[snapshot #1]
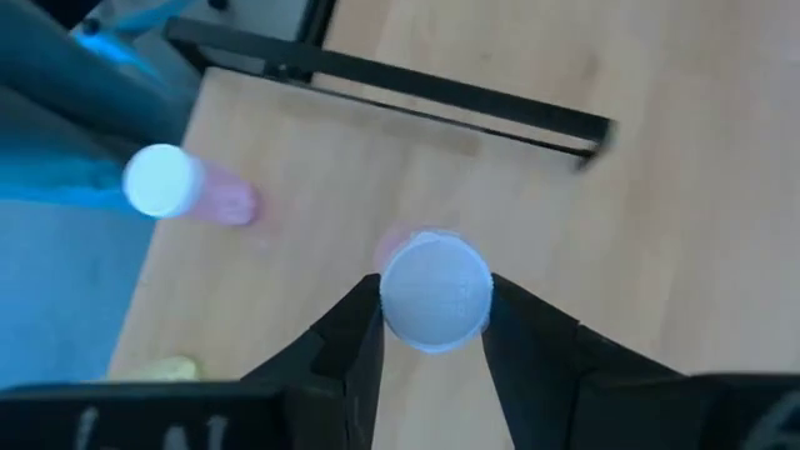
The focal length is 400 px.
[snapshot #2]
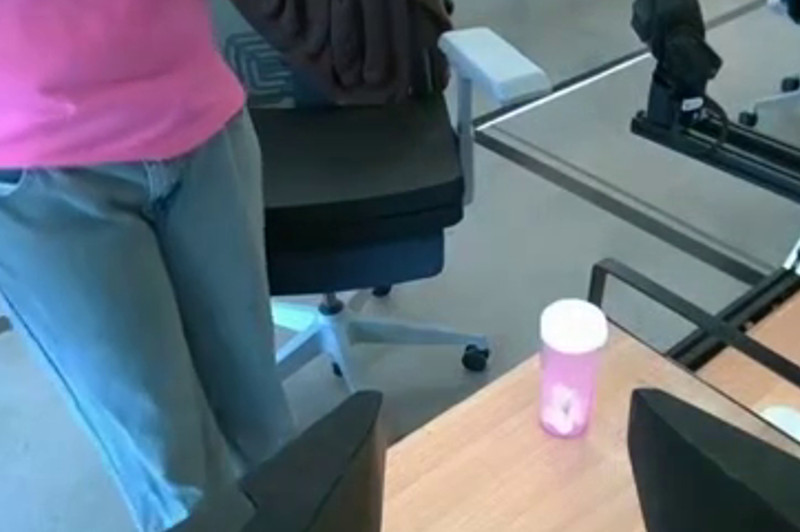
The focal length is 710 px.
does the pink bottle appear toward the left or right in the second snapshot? Right
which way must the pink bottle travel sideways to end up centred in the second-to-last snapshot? Right
